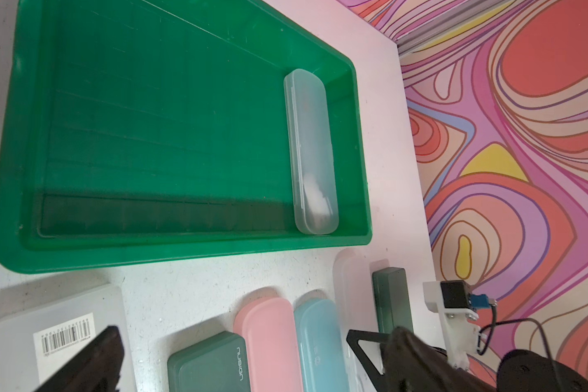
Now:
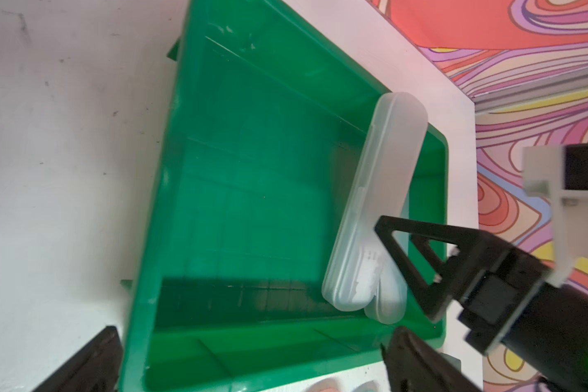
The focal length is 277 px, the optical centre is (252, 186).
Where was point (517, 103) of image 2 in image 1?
[433, 38]
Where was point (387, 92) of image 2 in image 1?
[274, 11]
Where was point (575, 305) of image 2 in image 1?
moved
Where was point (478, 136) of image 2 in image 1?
[405, 76]
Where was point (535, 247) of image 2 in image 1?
[465, 164]
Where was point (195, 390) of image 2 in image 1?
[81, 253]
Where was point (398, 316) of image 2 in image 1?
[330, 228]
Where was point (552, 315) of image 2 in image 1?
moved
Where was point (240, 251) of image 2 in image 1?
[149, 168]
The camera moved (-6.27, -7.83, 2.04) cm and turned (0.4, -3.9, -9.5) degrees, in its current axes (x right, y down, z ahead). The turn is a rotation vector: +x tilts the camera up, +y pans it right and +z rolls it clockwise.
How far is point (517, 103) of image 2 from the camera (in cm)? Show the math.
Match in image 1: (433, 38)
Lens distortion: small, but non-square pixels can throw off triangulation
Depth by eye: about 63.1 cm
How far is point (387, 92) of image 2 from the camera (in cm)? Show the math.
Match in image 1: (274, 11)
Lens distortion: small, but non-square pixels can throw off triangulation
Depth by eye: about 27.6 cm
